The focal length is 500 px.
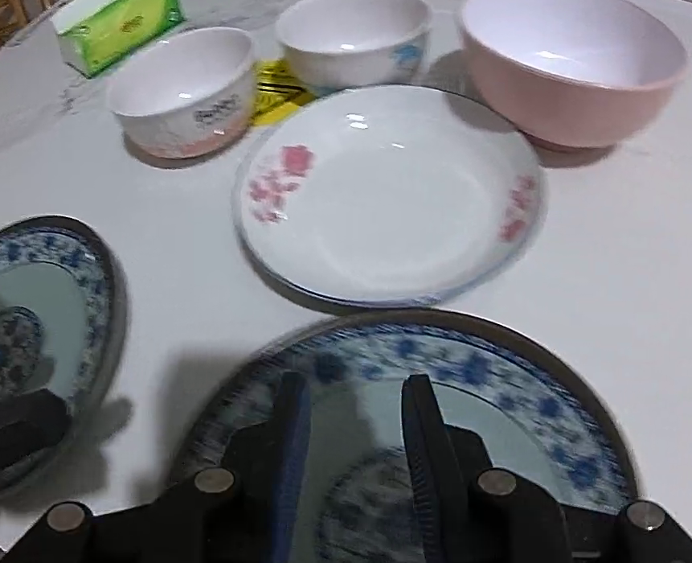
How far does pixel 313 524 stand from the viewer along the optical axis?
18.9 cm

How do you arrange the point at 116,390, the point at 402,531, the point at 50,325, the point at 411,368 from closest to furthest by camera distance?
1. the point at 402,531
2. the point at 411,368
3. the point at 116,390
4. the point at 50,325

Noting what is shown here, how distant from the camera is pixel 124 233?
30.8 cm

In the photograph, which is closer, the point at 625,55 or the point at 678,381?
the point at 678,381

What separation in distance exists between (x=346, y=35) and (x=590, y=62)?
197 mm

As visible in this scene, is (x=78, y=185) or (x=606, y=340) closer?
(x=606, y=340)

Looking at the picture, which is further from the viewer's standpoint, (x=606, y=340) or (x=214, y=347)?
(x=214, y=347)

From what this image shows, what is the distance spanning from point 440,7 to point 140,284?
1.279 ft

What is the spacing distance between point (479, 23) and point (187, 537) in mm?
325

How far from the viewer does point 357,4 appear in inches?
13.94

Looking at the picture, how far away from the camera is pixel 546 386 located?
19.8 cm

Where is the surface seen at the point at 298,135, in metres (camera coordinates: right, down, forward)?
(-0.031, -0.093, 0.306)

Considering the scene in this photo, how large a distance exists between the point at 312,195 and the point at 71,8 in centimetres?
39.1

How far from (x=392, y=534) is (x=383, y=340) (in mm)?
86

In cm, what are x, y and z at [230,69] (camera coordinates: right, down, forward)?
(-9.0, -16.3, 35.1)

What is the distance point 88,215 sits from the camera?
0.325 meters

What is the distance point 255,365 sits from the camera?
0.218m

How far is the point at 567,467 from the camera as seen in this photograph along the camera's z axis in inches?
7.15

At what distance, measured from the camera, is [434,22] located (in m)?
0.422

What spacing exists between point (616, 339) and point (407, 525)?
137mm

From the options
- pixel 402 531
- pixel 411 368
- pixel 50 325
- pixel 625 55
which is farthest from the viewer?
pixel 625 55

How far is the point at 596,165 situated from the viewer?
29.1cm

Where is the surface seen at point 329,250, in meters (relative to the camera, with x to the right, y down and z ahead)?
(-0.009, -0.017, 0.272)
